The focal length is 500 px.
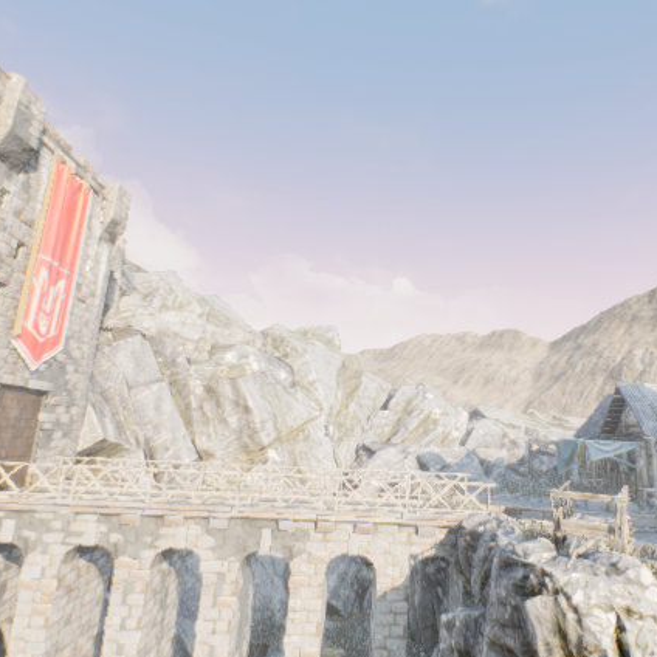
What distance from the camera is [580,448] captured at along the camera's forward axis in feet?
81.0

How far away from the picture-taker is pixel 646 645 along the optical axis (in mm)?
8279

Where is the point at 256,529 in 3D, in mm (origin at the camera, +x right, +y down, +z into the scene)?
(-2412, 7118, 18138)

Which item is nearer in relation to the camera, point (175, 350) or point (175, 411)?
point (175, 411)

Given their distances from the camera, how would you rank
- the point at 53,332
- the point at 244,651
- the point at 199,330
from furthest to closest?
the point at 199,330
the point at 53,332
the point at 244,651

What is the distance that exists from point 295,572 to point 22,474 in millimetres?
12462

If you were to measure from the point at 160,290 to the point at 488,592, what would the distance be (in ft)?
103

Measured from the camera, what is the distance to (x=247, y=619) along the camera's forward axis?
796 inches

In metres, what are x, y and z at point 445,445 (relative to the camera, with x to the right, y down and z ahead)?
(9.40, 9.26, 38.34)

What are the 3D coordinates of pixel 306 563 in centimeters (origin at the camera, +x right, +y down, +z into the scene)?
(-66, 826, 1778)

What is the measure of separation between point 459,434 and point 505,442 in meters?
4.38

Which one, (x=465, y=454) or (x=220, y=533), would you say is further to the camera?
(x=465, y=454)

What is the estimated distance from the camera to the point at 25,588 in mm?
18259

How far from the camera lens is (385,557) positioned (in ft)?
57.8

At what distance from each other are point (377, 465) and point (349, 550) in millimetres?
17809

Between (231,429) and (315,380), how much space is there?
7.91 metres

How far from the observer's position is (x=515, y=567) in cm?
1115

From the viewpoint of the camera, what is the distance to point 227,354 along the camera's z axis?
37789 millimetres

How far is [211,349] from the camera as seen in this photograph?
38.0 metres

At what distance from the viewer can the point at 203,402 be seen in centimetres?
3536

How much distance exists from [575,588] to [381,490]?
2489 cm

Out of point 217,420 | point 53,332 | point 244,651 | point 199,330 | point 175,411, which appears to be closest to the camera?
point 244,651

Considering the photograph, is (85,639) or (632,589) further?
(85,639)
